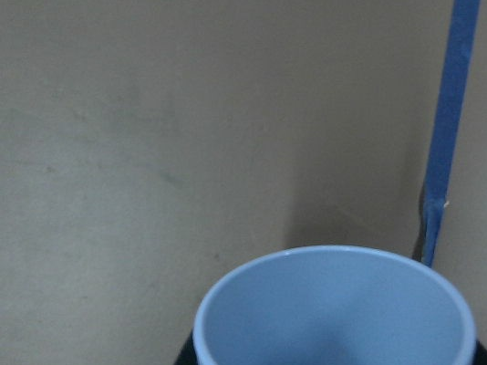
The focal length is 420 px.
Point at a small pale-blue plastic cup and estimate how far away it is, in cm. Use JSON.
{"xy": [313, 322], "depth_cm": 15.1}
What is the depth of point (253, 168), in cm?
18.2
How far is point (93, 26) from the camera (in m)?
0.170
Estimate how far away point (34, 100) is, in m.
0.177
